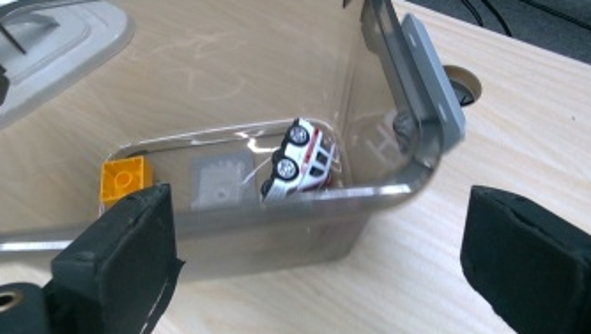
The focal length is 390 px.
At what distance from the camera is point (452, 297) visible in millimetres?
250

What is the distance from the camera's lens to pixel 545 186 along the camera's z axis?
289 millimetres

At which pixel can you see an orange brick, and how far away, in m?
(124, 179), 0.282 m

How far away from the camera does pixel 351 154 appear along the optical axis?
0.287m

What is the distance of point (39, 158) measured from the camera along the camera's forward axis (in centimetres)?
32.3

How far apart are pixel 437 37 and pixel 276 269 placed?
270 millimetres

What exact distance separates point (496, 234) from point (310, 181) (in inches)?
7.02

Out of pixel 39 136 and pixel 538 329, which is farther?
pixel 39 136

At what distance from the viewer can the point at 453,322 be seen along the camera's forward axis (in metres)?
0.243

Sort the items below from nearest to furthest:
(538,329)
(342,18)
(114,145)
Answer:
(538,329), (342,18), (114,145)

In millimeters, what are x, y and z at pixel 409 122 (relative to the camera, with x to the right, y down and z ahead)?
(50, -19, 172)

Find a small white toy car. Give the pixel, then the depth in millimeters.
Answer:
(303, 159), 261 millimeters

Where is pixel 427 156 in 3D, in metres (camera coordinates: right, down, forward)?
(0.053, -0.004, 0.156)

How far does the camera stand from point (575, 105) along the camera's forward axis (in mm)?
326

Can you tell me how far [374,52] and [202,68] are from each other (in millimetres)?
127

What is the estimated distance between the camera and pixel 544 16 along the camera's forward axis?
1.291 meters

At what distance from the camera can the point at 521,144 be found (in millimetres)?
309

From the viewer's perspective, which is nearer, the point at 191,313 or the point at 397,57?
the point at 397,57

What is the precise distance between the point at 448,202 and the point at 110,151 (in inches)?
10.82
